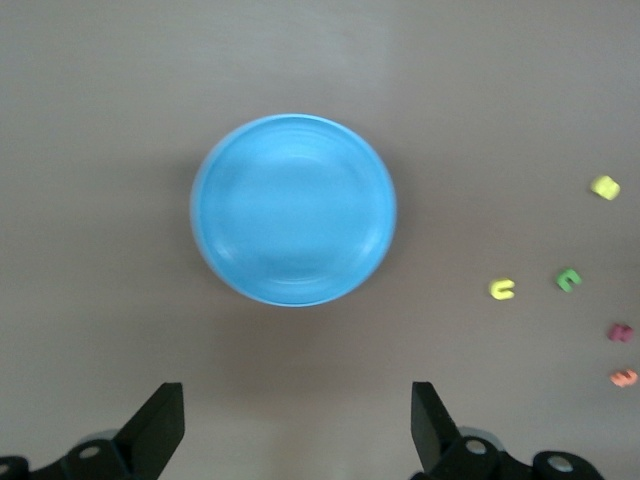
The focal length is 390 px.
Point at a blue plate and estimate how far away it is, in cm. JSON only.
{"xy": [294, 199], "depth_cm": 39.2}
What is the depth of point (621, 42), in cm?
37.9
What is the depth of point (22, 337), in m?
0.42
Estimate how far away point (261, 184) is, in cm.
38.3
